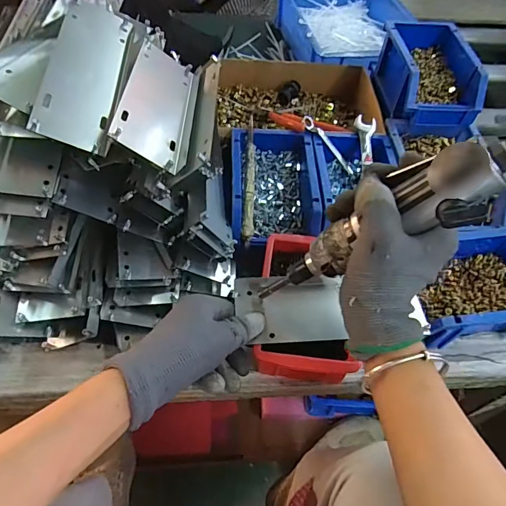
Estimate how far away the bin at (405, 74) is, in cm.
56.5
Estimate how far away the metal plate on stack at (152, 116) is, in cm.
39.4
